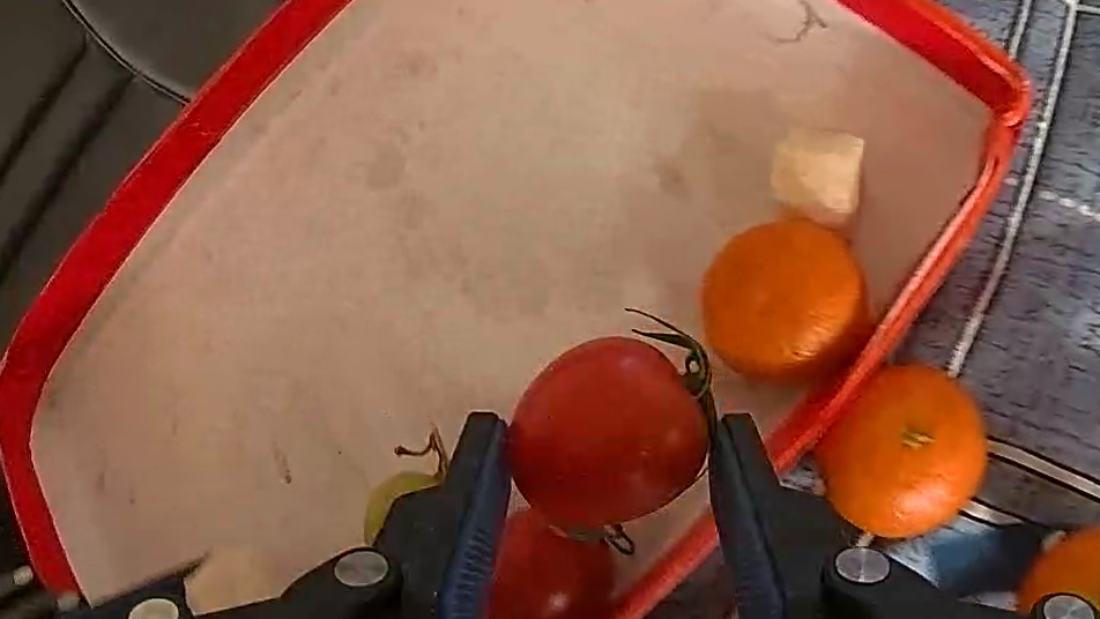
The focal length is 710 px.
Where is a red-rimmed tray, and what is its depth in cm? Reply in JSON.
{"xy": [512, 120], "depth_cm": 20.5}
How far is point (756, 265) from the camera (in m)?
0.14
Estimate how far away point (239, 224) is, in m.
0.22
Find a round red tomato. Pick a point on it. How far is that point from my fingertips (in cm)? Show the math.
Where the fingertips would meet: pixel (609, 445), depth: about 12.9 cm
Round red tomato: pixel (608, 433), depth: about 10.5 cm
Ahead = object depth - fingertip depth = 10.5 - 12.9 = -2.4 cm
Right of the fingertips: about 0.0 cm
Down from the fingertips: about -0.9 cm
Straight-line distance = sqrt(ahead^2 + right^2 + down^2) = sqrt((-2.4)^2 + 0.0^2 + (-0.9)^2) = 2.6 cm
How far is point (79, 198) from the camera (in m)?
0.69
